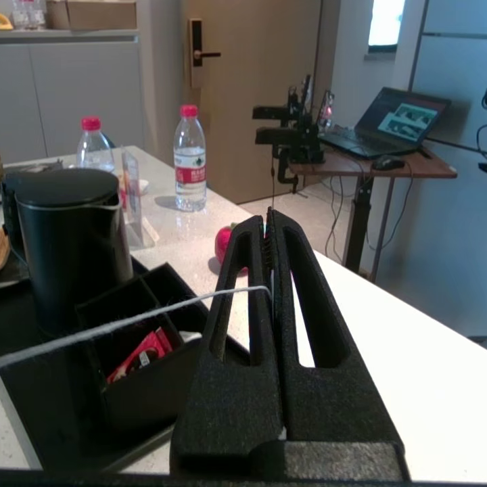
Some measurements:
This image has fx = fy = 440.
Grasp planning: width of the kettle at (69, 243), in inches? approx. 4.8 inches
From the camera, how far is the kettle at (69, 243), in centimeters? approx. 50.2 centimeters
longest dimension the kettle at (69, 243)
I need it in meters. approx. 0.172 meters
